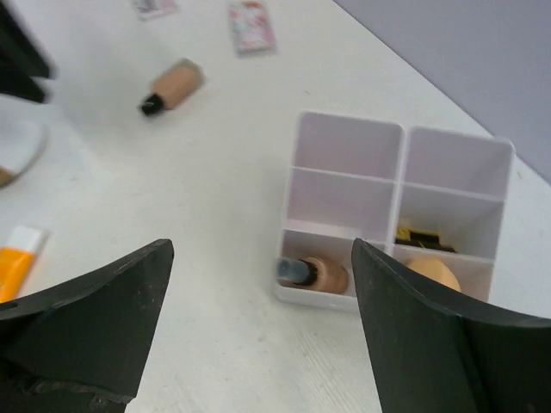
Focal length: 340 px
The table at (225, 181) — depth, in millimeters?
Around 420 millimeters.
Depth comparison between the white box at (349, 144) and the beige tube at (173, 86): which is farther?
the beige tube
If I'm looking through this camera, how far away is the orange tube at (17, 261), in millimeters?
About 350 millimeters from the camera.
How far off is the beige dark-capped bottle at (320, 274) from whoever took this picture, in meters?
0.309 meters from the camera.
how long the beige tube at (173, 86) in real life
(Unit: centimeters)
It comes to about 10.1 centimeters.
